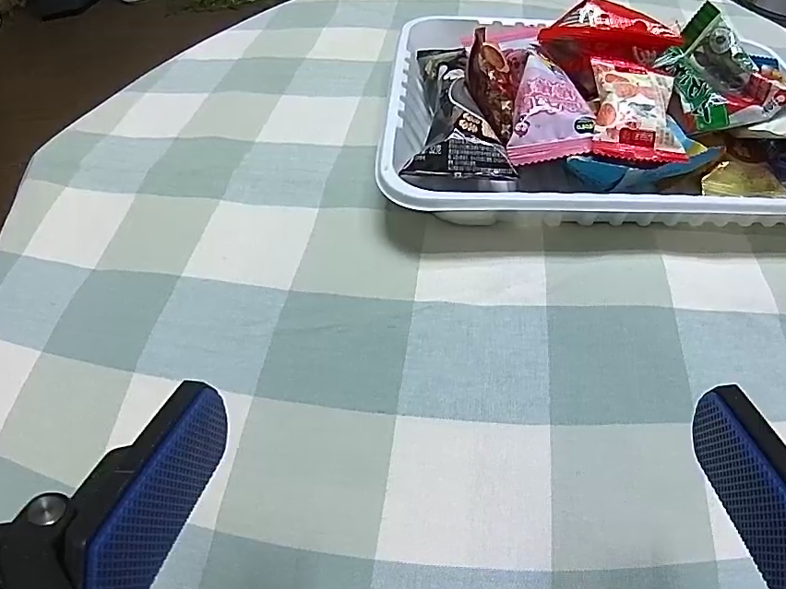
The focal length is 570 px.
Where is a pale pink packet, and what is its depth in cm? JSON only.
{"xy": [550, 117], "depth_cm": 26.4}
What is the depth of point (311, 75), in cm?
37.4
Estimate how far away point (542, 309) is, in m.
0.228
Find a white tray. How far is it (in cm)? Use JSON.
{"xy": [545, 200], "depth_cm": 23.4}
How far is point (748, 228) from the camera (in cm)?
26.6
